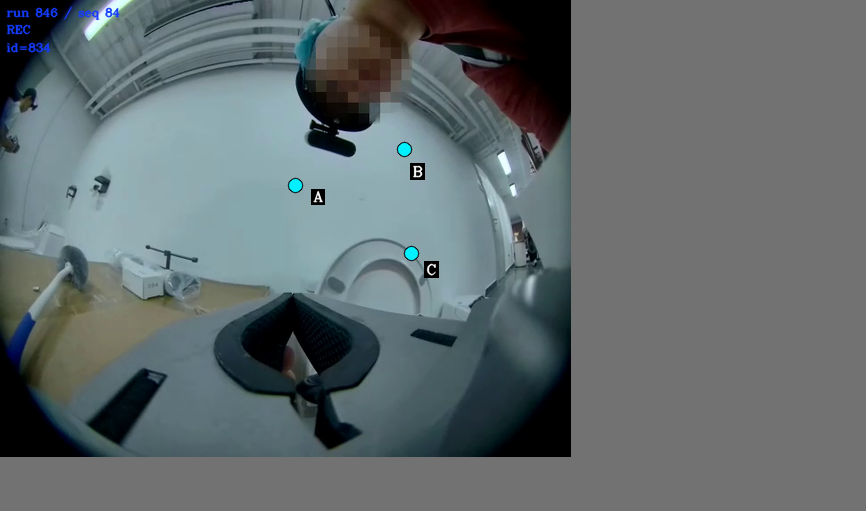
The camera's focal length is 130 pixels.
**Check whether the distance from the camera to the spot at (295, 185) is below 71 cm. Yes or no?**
Yes

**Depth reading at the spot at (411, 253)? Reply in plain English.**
Along the camera's viewing axis, the spot at (411, 253) is 29.0 cm out.

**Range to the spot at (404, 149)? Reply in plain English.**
The estimated depth of the spot at (404, 149) from the camera is 70.7 cm.

